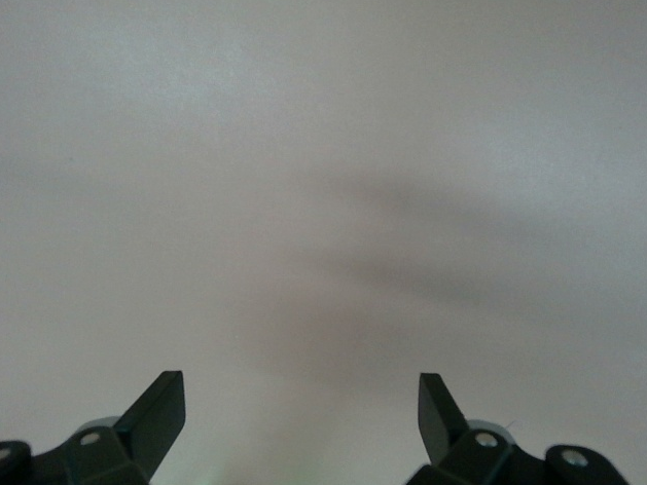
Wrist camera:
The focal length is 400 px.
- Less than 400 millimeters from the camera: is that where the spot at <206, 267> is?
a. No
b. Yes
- a
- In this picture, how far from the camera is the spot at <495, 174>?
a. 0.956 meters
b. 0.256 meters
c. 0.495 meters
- c
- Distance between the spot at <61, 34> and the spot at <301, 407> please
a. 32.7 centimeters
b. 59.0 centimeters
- b
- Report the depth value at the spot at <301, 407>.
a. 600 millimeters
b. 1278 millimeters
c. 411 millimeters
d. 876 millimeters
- a
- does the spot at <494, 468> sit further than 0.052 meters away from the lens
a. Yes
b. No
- a
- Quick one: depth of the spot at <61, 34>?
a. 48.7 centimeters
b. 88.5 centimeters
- a
